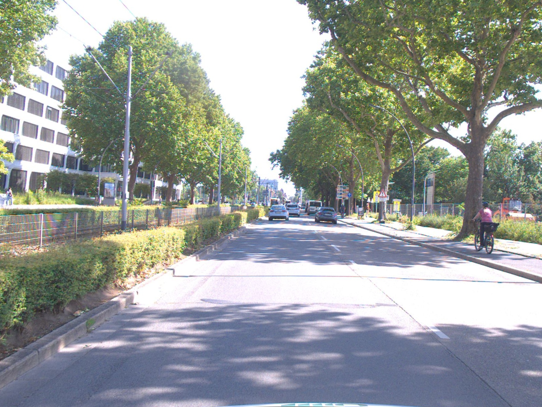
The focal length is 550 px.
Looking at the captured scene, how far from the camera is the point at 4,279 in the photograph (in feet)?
16.7

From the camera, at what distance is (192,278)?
11594 millimetres

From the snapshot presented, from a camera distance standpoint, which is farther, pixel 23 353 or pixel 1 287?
pixel 23 353

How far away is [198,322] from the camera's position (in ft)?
23.7

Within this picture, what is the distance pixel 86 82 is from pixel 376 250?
2336 inches

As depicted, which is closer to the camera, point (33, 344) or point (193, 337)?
point (33, 344)

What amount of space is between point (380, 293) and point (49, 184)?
68.3 m

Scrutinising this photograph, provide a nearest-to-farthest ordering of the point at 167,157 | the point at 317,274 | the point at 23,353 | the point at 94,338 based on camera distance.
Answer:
the point at 23,353 → the point at 94,338 → the point at 317,274 → the point at 167,157

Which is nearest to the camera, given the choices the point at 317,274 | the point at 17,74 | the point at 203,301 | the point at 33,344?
the point at 33,344

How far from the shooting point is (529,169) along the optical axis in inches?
2959

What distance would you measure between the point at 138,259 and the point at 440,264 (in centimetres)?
972

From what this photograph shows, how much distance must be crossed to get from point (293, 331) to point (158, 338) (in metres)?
1.64

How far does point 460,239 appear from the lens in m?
25.5

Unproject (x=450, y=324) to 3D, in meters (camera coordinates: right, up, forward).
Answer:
(2.44, -1.57, 7.36)

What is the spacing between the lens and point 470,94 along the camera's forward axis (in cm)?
2804

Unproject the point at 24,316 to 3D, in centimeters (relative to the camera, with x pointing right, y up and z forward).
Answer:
(-238, -103, 539)

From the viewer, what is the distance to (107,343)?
20.5ft

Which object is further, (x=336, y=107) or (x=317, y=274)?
(x=336, y=107)

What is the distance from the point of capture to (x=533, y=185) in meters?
73.2

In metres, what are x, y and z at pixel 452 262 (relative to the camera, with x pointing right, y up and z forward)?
(5.72, -1.78, 17.04)

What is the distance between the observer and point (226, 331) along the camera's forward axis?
6770 millimetres

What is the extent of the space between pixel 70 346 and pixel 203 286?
475cm

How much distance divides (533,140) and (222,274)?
75.3 m
